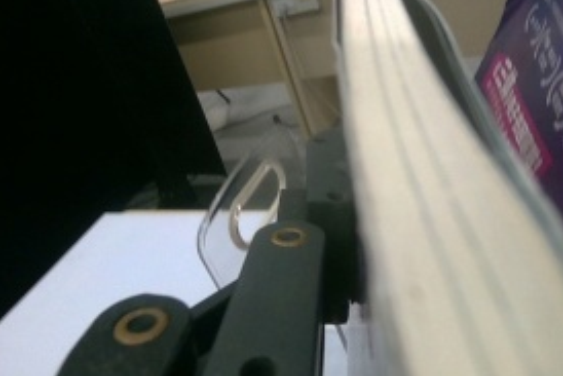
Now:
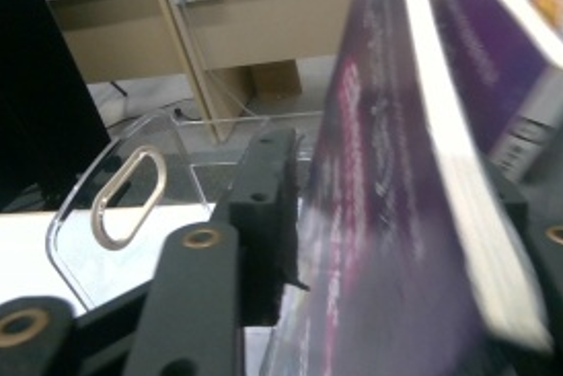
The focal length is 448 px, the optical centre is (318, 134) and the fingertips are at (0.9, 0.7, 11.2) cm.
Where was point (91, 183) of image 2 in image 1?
[228, 192]
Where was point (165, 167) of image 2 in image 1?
[285, 178]
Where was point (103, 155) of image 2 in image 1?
[238, 167]
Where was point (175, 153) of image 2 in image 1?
[292, 164]
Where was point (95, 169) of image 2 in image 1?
[232, 179]
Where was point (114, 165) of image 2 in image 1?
[245, 176]
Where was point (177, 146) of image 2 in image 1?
[294, 159]
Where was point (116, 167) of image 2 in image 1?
[247, 178]
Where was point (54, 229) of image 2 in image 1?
[203, 230]
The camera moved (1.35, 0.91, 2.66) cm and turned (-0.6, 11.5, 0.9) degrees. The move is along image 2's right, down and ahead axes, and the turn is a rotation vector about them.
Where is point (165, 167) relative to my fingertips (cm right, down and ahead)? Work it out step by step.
Same point in image 1: (285, 178)
Lens distortion: small
Without the rotation = (285, 178) rotated by (0.6, -11.5, -0.9) degrees = (193, 176)
Shift in x = 193 - 165 = 28 px
Pixels from centre = 193 - 318 = -125 px
Depth = (focal length × move right - pixels from centre × move ahead) / shift = (448 × 1.35 - (-125) × 2.66) / 28 = (604.8 - (-332.5)) / 28 = 937.3 / 28 = 33.5 cm
Right of the camera = (x - centre x) × depth / focal length = (165 - 318) × 33.5 / 448 = -11.4 cm
Down from the camera = (y - centre y) × depth / focal length = (167 - 134) × 33.5 / 448 = 2.5 cm
Offset = (right, down, depth) - fingertips = (-11.4, 2.5, 33.5) - (0.9, 0.7, 11.2) = (-12.3, 1.8, 22.3) cm
Is that point where the fingertips would close? no
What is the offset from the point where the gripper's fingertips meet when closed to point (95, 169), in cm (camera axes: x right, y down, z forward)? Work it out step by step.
Same point in image 1: (232, 179)
Lens distortion: small
Without the rotation = (232, 179) rotated by (0.6, -11.5, -0.9) degrees = (135, 179)
Shift in x = 135 - 95 = 40 px
Pixels from centre = 135 - 318 = -183 px
Depth = (focal length × move right - pixels from centre × move ahead) / shift = (448 × 1.35 - (-183) × 2.66) / 40 = (604.8 - (-486.78)) / 40 = 1091.58 / 40 = 27.3 cm
Right of the camera = (x - centre x) × depth / focal length = (95 - 318) × 27.3 / 448 = -13.6 cm
Down from the camera = (y - centre y) × depth / focal length = (169 - 134) × 27.3 / 448 = 2.1 cm
Offset = (right, down, depth) - fingertips = (-13.6, 2.1, 27.3) - (0.9, 0.7, 11.2) = (-14.5, 1.4, 16.1) cm
Is that point where the fingertips would close? no
